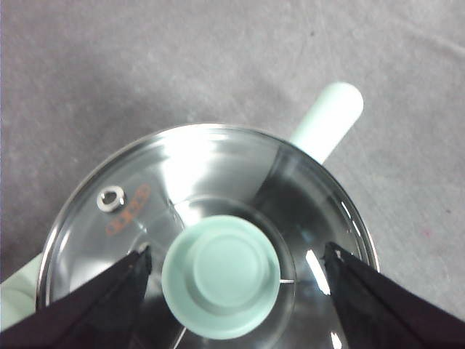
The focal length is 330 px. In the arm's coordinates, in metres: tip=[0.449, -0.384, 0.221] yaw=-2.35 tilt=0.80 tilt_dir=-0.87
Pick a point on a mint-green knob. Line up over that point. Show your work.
Mint-green knob: at (220, 273)
Where the gripper would land: (240, 254)
Error right in the picture ≈ -0.008 m
Error up in the picture ≈ -0.008 m
Picture right, in the arm's axes = (cos(yaw), sin(yaw)) = (cos(-2.35), sin(-2.35)) = (-0.703, -0.711)
Picture up, in the arm's axes = (-sin(yaw), cos(yaw)) = (0.711, -0.703)
Move = error right * picture right + error up * picture up = -0.008 * (-0.703, -0.711) + (-0.008) * (0.711, -0.703) = (0.000, 0.011) m
New position = tip + move = (0.449, -0.384) + (0.000, 0.011) = (0.449, -0.373) m
Length of the move = sqrt(0.000^2 + 0.011^2) = 0.011 m
Lined up to begin with (within 0.02 m)? 0.011 < 0.02, so yes
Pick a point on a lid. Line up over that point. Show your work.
Lid: at (184, 174)
Where the gripper would land: (240, 254)
Error right in the picture ≈ -0.026 m
Error up in the picture ≈ 0.052 m
Picture right, in the arm's axes = (cos(yaw), sin(yaw)) = (cos(-2.35), sin(-2.35)) = (-0.703, -0.711)
Picture up, in the arm's axes = (-sin(yaw), cos(yaw)) = (0.711, -0.703)
Move = error right * picture right + error up * picture up = -0.026 * (-0.703, -0.711) + 0.052 * (0.711, -0.703) = (0.055, -0.018) m
New position = tip + move = (0.449, -0.384) + (0.055, -0.018) = (0.504, -0.402) m
Length of the move = sqrt(0.055^2 + (-0.018)^2) = 0.058 m
Lined up to begin with (within 0.02 m)? 0.058 >= 0.02, so no
